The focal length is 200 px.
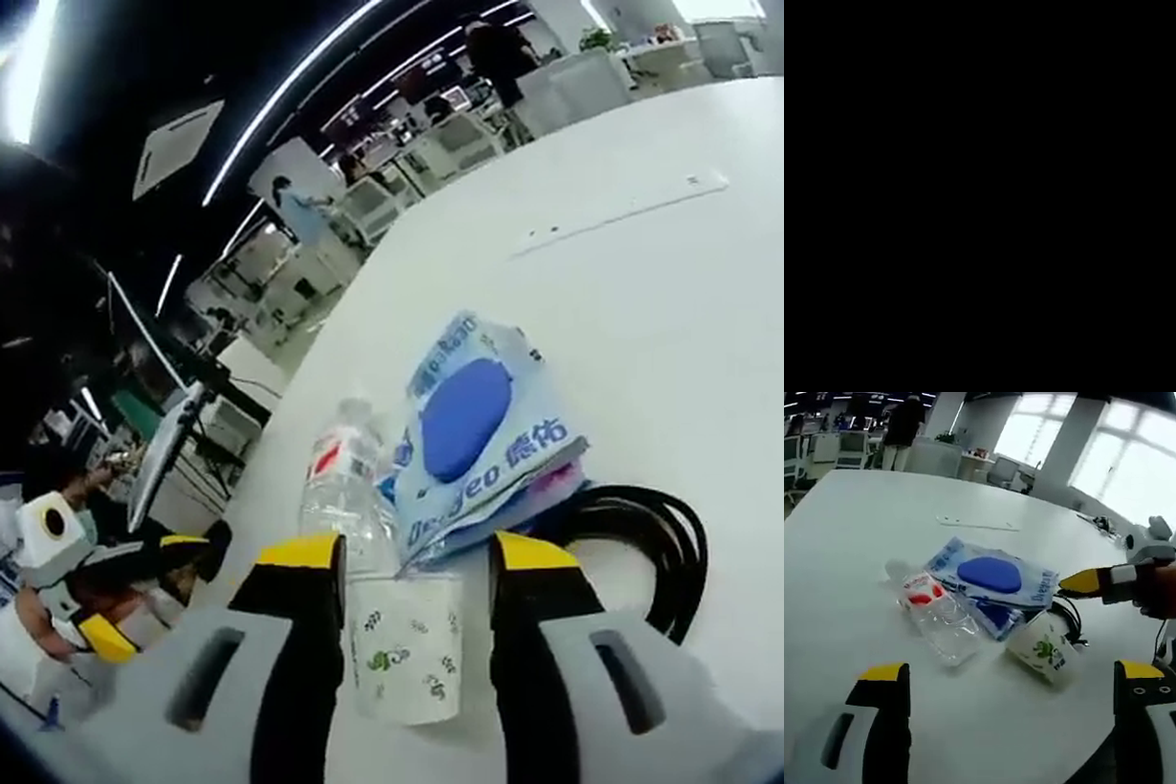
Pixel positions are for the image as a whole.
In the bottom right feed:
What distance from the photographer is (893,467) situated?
7.108 feet

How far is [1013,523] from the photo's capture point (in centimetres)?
69.4

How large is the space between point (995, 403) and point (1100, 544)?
527.1 centimetres

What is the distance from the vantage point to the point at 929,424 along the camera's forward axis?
3.962m

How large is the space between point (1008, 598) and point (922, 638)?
132 millimetres

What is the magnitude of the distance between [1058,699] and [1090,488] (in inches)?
114.22

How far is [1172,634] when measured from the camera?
1418 millimetres

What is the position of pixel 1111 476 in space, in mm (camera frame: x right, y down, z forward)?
(1684, -1476, 1938)

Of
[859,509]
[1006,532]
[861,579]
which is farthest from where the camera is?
[1006,532]

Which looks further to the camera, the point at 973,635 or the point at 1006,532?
the point at 1006,532

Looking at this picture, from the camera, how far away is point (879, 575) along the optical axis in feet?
1.001

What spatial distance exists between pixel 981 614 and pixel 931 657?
96 mm

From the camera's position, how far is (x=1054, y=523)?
919 millimetres

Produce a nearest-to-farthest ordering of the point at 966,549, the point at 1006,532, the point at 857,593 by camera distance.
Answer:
1. the point at 857,593
2. the point at 966,549
3. the point at 1006,532

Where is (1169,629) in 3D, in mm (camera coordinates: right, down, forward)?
(2047, 514, 1445)

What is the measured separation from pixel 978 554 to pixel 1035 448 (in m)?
3.714

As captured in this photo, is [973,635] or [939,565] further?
[939,565]

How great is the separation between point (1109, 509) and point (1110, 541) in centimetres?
136.1

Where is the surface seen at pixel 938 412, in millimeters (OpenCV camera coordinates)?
(-1371, -4625, 3820)

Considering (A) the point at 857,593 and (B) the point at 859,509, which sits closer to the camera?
(A) the point at 857,593

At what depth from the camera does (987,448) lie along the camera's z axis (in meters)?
4.084

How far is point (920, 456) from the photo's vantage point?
51.90 inches

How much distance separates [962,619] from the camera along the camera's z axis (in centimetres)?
23.7
